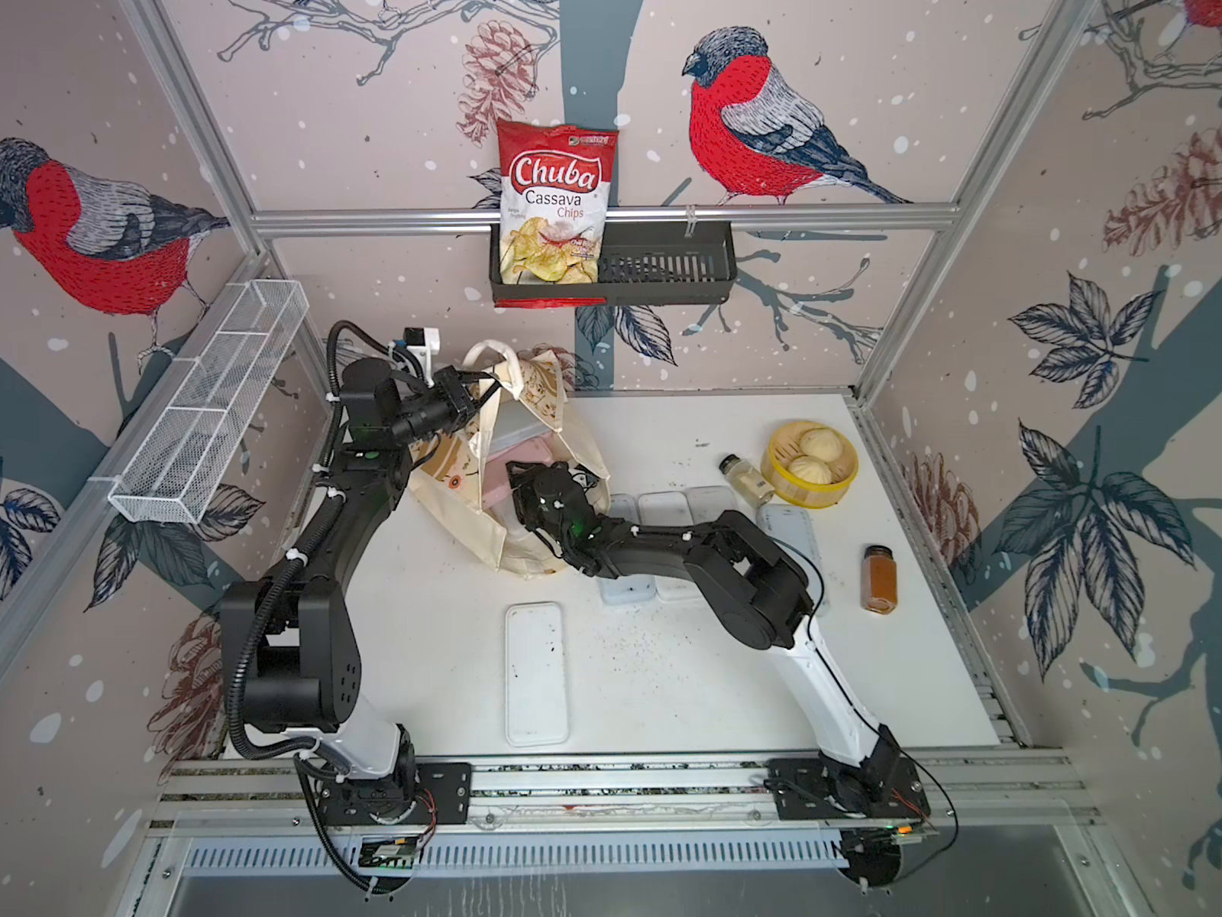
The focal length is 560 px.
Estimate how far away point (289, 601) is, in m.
0.477
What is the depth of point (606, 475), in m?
0.883
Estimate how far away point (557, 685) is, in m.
0.817
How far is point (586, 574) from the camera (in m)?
0.786
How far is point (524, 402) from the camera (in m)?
0.801
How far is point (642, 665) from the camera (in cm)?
86.2
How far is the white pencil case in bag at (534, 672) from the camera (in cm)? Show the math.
Endpoints: (505, 674), (564, 671)
Physical size ≈ 8.9 cm
Size in the image = √((564 − 505)² + (674 − 671)²) = 59 px
Distance = focal length × physical size ÷ size in the image = 560 × 8.9 ÷ 59 = 84.5 cm
